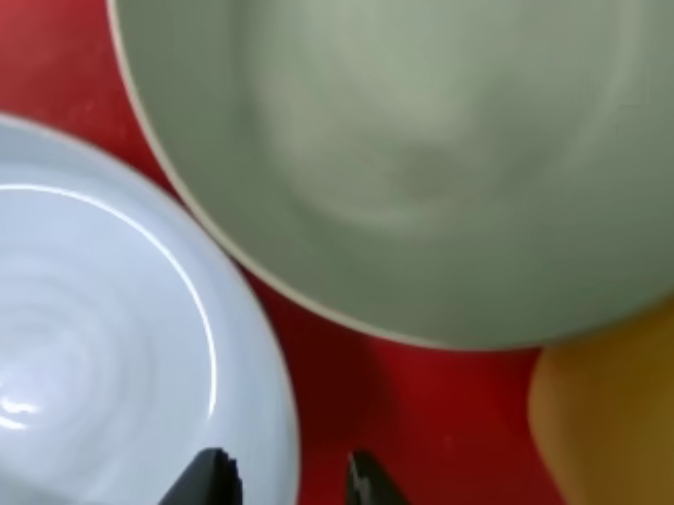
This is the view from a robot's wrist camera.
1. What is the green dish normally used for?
It is normally used for holding or serving food.
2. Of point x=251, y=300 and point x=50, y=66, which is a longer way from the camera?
point x=50, y=66
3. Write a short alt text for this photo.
Close-up of colorful dishes on a red surface
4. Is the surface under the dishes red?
Yes, it is red.
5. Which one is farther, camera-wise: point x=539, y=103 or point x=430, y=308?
point x=539, y=103
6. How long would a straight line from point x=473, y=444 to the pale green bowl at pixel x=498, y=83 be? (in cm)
8.9 cm
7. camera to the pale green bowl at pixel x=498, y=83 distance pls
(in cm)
15.5 cm
